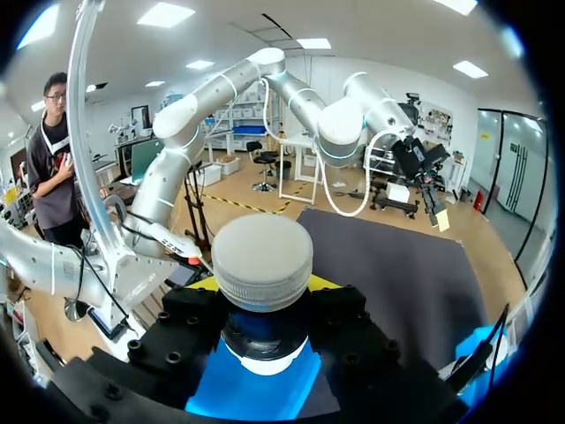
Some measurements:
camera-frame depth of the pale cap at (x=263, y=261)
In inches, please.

around 2.9 in

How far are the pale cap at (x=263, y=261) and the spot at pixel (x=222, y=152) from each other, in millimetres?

around 4568 mm

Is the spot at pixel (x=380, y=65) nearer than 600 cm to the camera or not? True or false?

true

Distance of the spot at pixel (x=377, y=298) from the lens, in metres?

around 0.325 m

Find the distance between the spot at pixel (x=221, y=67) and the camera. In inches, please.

around 150.3 in

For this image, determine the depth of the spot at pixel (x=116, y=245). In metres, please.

around 0.301 m

